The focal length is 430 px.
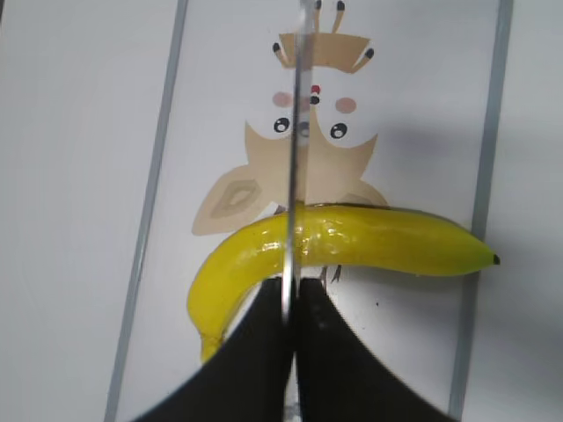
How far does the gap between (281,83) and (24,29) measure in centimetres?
21.0

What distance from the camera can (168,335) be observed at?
29.8 centimetres

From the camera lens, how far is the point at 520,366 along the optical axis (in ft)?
0.833

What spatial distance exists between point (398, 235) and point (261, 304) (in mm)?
155

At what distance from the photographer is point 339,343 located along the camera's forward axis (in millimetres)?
85

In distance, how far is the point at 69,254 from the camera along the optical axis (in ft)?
1.047

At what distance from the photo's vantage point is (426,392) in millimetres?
262

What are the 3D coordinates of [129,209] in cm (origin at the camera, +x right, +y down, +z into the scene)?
(-11.0, 0.8, 30.8)

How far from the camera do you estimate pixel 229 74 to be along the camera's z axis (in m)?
0.290

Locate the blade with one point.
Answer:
[300, 160]

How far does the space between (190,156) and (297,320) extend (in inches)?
8.25

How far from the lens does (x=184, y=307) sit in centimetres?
29.5

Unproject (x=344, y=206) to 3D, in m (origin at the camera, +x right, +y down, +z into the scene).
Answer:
(0.037, 0.005, 0.264)

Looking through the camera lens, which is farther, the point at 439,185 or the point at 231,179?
the point at 231,179

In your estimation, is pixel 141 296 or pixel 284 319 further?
pixel 141 296

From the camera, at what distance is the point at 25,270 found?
12.87 inches

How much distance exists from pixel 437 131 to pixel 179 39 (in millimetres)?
182

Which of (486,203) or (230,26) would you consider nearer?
(486,203)
